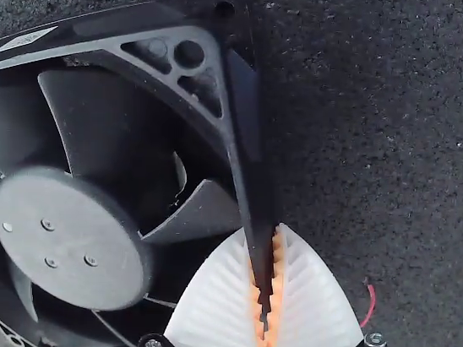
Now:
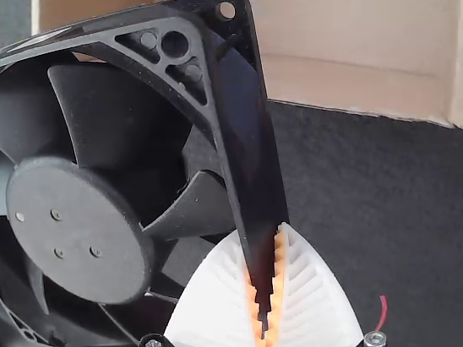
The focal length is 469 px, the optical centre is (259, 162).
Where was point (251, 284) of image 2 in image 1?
moved
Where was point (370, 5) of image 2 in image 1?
out of view
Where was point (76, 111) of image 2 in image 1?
moved
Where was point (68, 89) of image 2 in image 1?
moved
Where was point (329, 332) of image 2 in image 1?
moved
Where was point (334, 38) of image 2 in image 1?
out of view
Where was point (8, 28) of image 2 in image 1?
out of view
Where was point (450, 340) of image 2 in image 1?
out of view
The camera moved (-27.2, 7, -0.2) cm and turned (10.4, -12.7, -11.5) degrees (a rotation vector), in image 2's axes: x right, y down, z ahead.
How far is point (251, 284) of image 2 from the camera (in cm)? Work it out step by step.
Same point in image 1: it moved, so can't triangulate
Depth by eye ≈ 11.8 cm
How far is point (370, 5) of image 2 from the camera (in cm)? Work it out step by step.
Same point in image 1: out of view, so can't triangulate
Depth by eye ≈ 20.5 cm
